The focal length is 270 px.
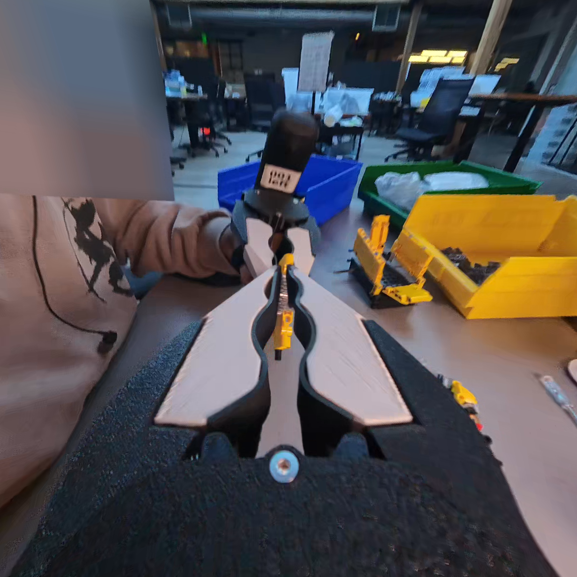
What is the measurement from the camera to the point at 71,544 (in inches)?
1.61

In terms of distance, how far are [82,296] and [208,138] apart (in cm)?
542.7

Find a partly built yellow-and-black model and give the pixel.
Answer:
(388, 273)

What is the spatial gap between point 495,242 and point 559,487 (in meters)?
0.425

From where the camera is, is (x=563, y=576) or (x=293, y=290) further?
(x=563, y=576)

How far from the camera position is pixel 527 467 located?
0.698 feet

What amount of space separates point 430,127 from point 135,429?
416.7 cm

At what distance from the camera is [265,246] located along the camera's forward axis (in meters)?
0.236

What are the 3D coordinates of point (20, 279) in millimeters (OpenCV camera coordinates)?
(-201, -7, 197)

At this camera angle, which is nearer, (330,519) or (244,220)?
(330,519)

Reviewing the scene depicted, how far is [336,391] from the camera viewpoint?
7.0 centimetres

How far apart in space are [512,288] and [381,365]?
33.7 centimetres

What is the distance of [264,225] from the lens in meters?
0.258

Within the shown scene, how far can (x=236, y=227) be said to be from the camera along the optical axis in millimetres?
243

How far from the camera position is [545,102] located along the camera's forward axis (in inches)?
96.17

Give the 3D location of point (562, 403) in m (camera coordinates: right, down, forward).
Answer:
(0.264, 0.111, 0.256)

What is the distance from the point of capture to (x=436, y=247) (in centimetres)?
50.0

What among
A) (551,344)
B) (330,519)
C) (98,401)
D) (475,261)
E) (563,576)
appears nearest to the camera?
(330,519)
